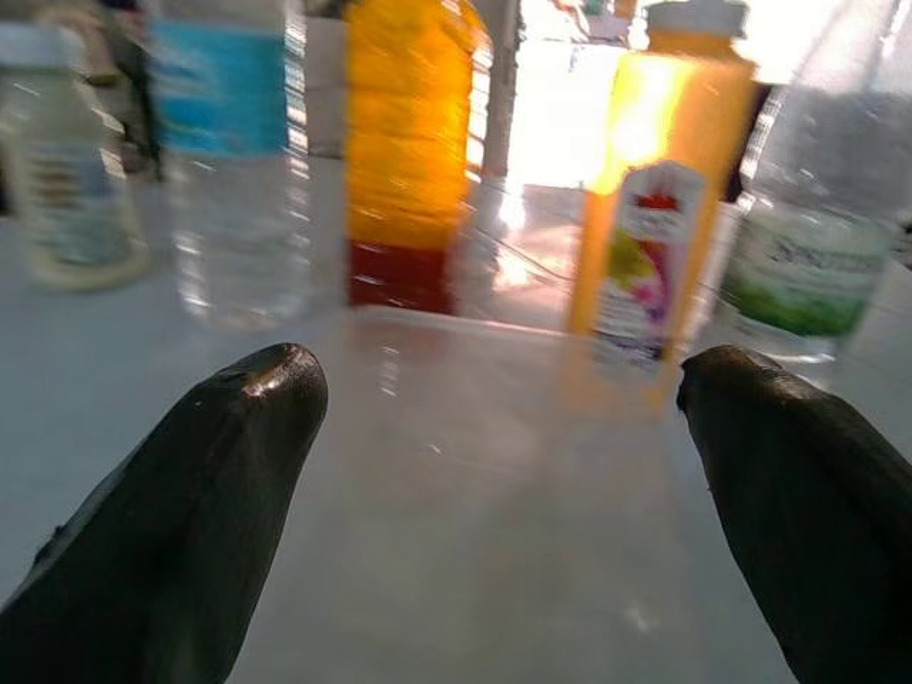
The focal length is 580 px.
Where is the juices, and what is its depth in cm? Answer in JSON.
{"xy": [408, 156], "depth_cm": 27.3}
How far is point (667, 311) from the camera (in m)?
0.240
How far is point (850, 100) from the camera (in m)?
0.224
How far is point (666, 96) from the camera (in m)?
0.214
